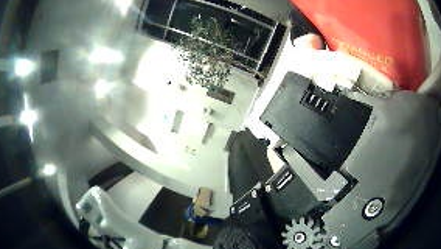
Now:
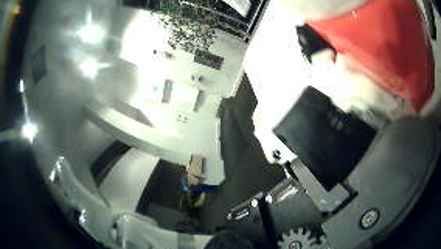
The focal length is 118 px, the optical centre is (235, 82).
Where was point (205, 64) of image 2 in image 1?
[218, 99]
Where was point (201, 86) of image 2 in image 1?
[211, 119]
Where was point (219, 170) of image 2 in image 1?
[228, 204]
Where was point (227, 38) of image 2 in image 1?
[239, 74]
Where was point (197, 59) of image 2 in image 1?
[210, 94]
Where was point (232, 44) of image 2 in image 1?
[243, 79]
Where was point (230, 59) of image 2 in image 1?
[241, 94]
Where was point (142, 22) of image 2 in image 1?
[159, 53]
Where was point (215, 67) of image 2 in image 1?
[226, 102]
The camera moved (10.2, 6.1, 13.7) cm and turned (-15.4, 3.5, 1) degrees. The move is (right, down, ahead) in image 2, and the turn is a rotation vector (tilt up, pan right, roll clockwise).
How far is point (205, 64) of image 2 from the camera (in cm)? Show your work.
In image 1: (218, 99)
Lens distortion: small
Corrected for the turn = (218, 99) rotated by (15.4, -3.5, -1) degrees = (211, 67)
Parallax in x = 211 - 205 = 6 px, too small to triangulate
Estimated depth ≈ 323.2 cm
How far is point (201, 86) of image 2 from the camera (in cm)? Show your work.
In image 1: (211, 119)
Lens distortion: small
Corrected for the turn = (211, 119) rotated by (15.4, -3.5, -1) degrees = (205, 87)
Parallax in x = 205 - 201 = 4 px, too small to triangulate
Estimated depth ≈ 349.7 cm
